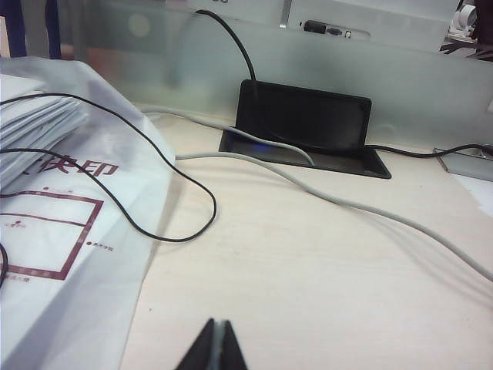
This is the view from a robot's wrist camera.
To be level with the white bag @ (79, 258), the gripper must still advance 144 millimeters.
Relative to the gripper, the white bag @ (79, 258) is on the left.
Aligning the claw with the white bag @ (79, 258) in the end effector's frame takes 126 millimeters left and 101 millimeters down.
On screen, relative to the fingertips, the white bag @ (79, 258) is higher.
